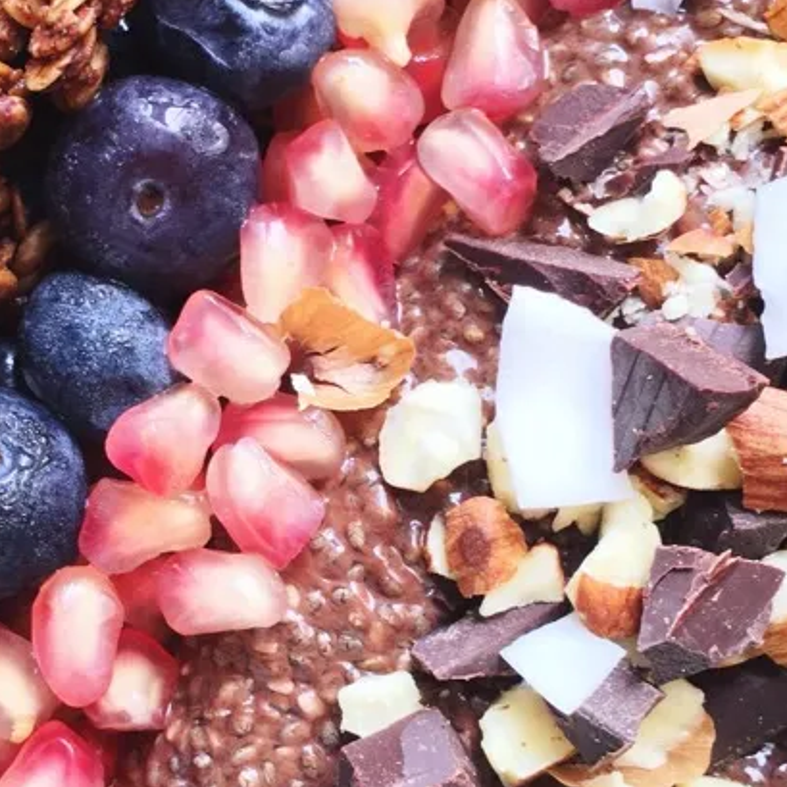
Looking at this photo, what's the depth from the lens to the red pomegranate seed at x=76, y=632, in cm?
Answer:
about 19.9 centimetres
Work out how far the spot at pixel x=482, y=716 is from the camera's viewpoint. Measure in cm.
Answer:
about 19.8 centimetres
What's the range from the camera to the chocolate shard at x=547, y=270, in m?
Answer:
about 0.198 metres
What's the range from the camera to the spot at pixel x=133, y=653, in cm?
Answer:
about 20.5 centimetres
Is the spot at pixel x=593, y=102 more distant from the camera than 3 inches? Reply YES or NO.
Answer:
YES
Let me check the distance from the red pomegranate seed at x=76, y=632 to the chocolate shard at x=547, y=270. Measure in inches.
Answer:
about 1.6 inches
